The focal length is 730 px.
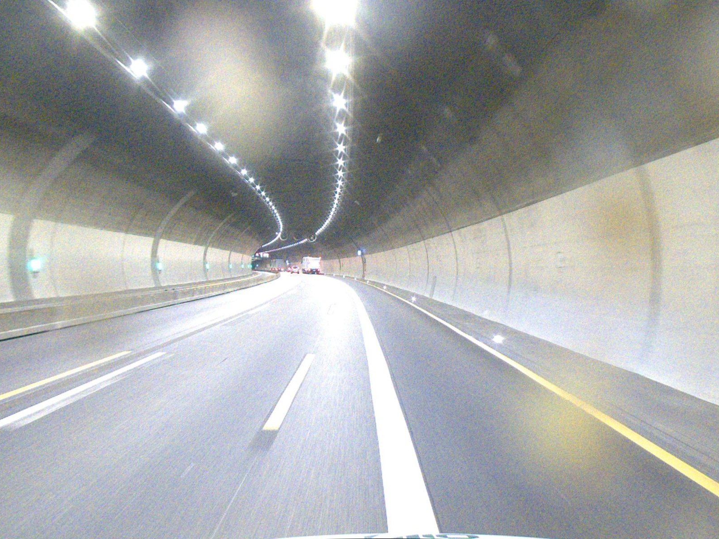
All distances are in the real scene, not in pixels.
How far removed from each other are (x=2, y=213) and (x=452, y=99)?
54.5ft

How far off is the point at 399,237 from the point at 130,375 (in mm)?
42502

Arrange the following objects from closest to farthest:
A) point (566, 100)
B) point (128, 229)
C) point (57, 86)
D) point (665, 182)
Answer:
point (665, 182), point (566, 100), point (57, 86), point (128, 229)

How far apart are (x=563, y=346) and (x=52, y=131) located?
18808mm

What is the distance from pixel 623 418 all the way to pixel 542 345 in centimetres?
760

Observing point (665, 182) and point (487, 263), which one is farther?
point (487, 263)

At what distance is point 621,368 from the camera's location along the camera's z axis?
1146 centimetres

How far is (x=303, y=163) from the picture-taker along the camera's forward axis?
1897 inches

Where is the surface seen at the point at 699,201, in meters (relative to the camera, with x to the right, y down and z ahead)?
(4.34, -0.82, 9.14)

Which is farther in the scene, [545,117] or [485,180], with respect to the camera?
[485,180]

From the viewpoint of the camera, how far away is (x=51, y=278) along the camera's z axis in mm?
30212

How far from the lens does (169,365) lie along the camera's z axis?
11.5 m

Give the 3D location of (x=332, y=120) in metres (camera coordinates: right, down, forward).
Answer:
(-1.11, -5.99, 30.54)

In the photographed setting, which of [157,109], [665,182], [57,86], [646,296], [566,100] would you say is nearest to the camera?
[665,182]

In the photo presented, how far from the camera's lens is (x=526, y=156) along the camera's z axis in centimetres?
1588

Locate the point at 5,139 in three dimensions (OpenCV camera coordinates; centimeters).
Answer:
(-1085, -381, 2258)

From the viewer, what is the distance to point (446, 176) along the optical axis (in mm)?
25175

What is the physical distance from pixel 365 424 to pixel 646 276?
5.95m

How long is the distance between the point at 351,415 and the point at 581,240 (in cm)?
799

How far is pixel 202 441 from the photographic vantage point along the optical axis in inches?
256

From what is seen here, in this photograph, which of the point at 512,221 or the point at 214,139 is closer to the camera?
the point at 512,221

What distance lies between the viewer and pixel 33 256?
94.1 ft

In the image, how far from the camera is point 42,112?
23152mm
